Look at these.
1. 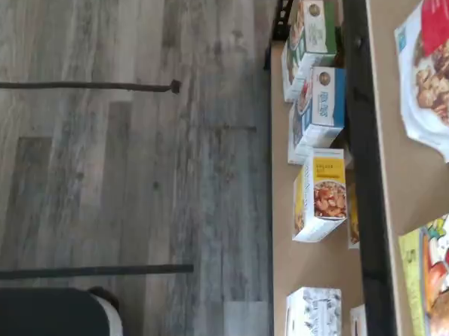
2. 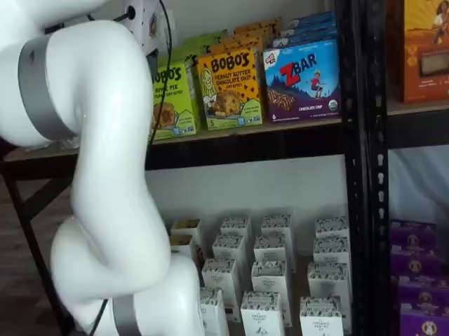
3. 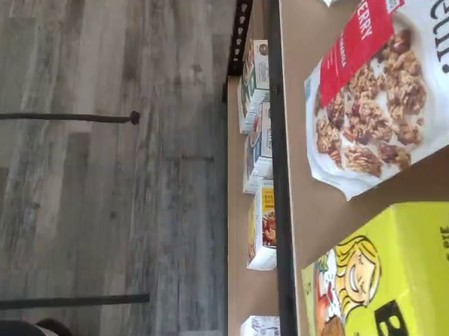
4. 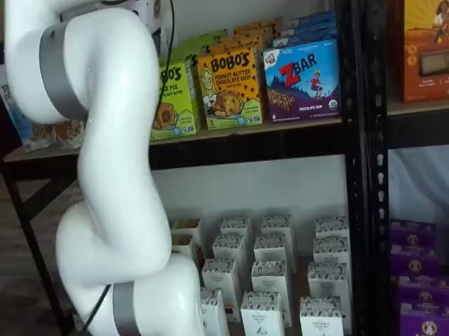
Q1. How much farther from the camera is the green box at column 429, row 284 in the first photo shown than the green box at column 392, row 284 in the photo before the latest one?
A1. 66 mm

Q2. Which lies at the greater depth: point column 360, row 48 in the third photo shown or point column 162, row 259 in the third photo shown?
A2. point column 162, row 259 in the third photo shown

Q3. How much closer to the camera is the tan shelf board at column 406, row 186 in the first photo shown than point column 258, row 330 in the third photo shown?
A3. 432 mm

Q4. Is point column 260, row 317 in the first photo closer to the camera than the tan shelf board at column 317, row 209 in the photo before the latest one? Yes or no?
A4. no

